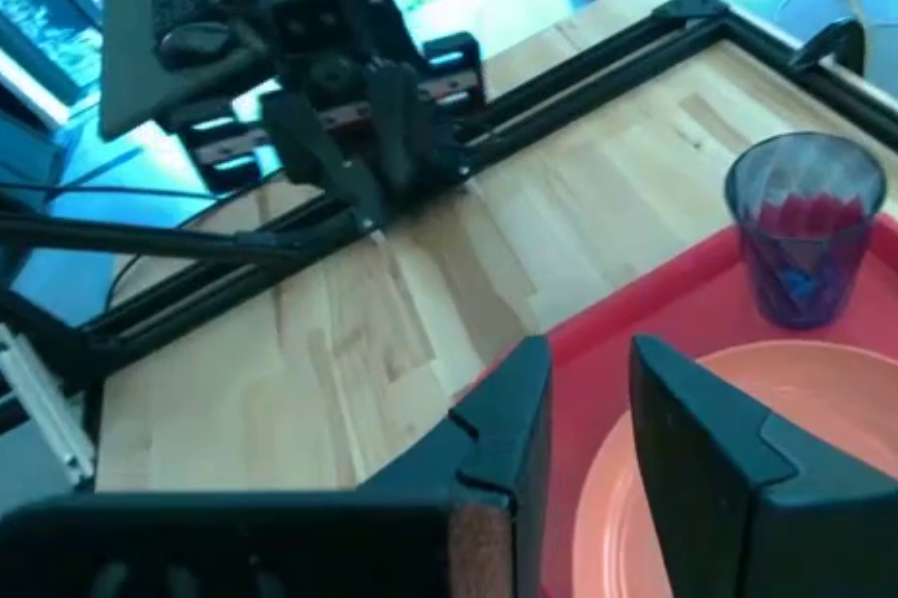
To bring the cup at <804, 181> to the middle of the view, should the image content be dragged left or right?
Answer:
left
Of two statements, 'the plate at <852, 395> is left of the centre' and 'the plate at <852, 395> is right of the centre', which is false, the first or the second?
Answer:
the first
